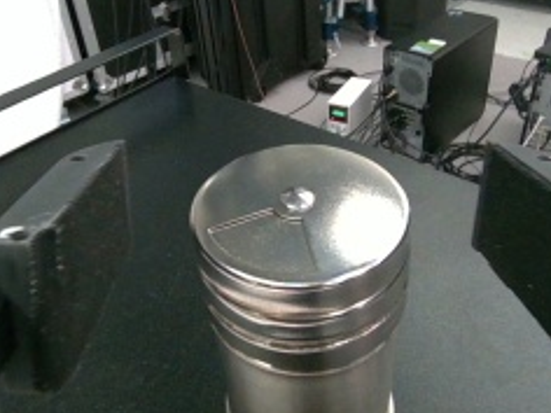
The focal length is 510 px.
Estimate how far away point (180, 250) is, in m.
0.198
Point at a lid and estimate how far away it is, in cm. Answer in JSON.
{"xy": [300, 211], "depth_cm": 9.3}
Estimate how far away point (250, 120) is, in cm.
27.8
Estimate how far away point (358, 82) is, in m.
1.706
